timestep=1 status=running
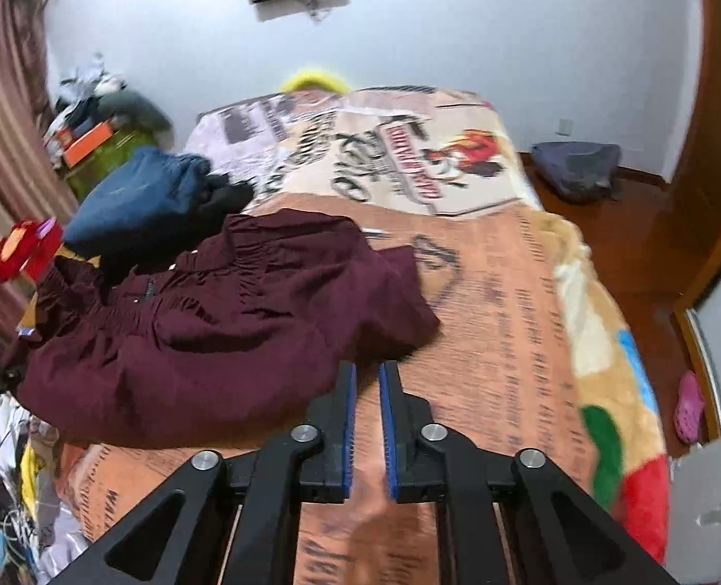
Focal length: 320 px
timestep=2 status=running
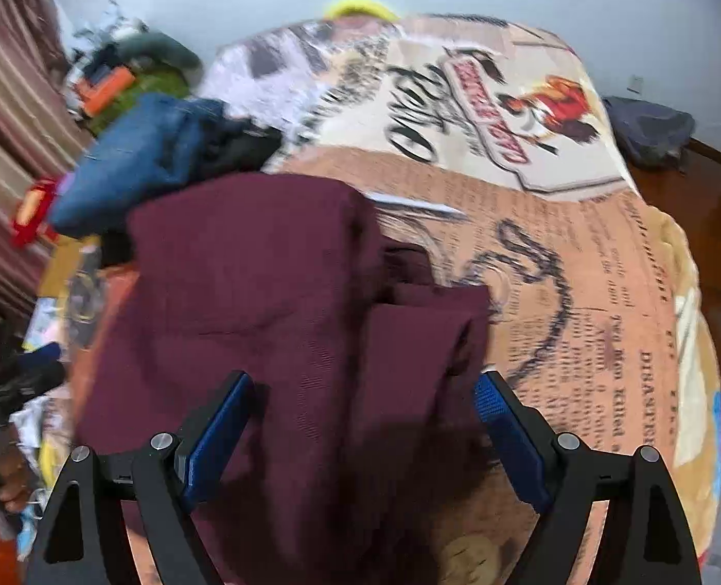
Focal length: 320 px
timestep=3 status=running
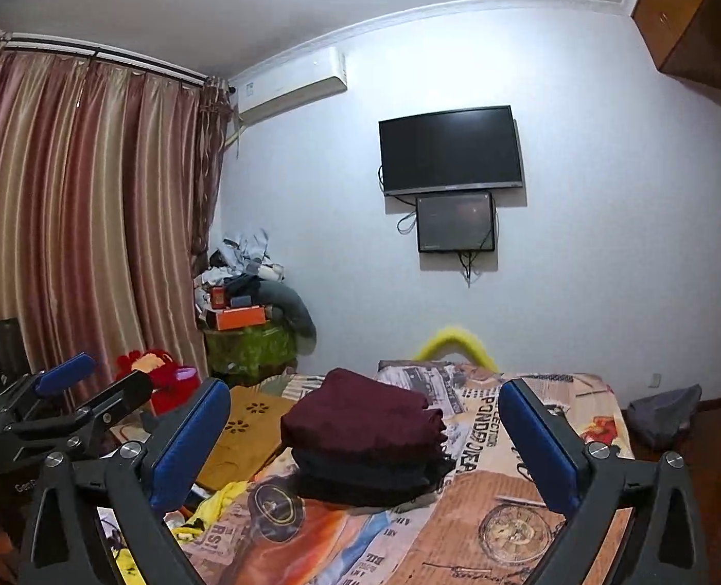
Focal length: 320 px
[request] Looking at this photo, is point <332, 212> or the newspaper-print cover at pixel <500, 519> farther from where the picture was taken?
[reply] point <332, 212>
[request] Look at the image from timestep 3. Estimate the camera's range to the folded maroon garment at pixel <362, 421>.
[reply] 49.4 cm
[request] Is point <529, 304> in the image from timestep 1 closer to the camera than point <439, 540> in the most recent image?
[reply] yes
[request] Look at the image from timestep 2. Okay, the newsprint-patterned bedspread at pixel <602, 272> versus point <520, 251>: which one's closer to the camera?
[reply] the newsprint-patterned bedspread at pixel <602, 272>
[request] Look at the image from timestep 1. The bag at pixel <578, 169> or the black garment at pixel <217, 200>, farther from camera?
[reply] the bag
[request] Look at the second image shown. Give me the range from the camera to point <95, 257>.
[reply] 35.0 cm
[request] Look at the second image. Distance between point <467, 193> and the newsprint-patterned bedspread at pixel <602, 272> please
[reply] 14.5 cm
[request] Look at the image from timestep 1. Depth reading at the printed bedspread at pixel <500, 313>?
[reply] 24.1 cm
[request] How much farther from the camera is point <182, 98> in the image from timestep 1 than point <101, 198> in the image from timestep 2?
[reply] 102.6 cm
